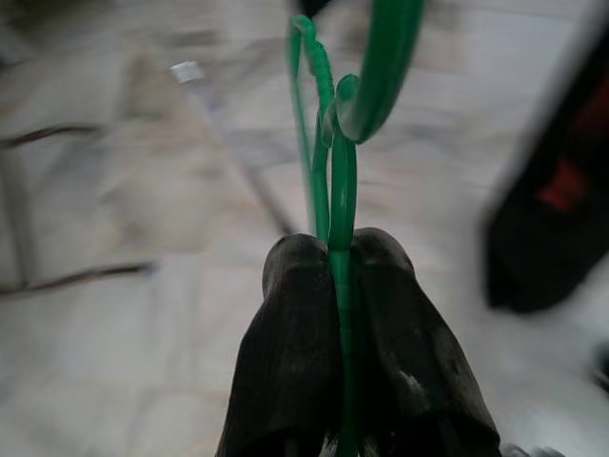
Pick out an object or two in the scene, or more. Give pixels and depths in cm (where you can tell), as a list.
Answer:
- green hanger [341,181]
- blurred pale marble floor [123,313]: 82.8 cm
- slim metal rod [234,143]

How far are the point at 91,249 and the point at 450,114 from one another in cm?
88.5

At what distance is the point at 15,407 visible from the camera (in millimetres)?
808

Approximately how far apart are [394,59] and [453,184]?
0.812 metres

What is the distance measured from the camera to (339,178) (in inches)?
3.40

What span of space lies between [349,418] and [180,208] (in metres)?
0.883

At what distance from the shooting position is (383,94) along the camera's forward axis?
6.2 cm

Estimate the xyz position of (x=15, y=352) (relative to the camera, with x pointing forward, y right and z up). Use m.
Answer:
(0.844, -0.645, -0.275)

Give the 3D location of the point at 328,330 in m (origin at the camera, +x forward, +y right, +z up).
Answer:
(0.062, 0.003, -0.016)

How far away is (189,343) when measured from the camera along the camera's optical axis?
78.7cm

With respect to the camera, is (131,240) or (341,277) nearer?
(341,277)

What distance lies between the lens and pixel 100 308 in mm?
840

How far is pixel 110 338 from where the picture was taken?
816 mm

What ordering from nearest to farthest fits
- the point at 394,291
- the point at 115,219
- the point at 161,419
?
the point at 394,291 < the point at 161,419 < the point at 115,219

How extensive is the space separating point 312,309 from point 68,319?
963 millimetres

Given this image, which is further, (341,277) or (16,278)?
(16,278)

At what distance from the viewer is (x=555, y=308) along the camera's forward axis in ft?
2.414

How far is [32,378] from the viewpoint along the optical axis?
2.688 feet
